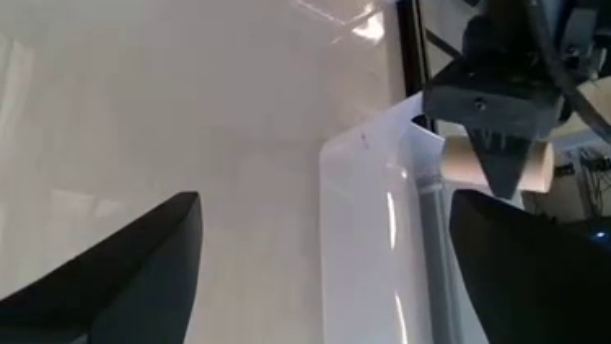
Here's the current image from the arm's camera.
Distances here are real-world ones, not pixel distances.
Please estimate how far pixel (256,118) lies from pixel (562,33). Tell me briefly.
Straight line: 6.9 inches.

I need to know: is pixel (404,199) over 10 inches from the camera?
yes

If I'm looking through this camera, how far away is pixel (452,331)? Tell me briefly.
The camera is 16.2 inches from pixel (452,331).

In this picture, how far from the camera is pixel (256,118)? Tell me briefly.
Roughly 13.2 inches from the viewpoint.

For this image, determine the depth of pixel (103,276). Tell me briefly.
I'd estimate 2.7 inches.

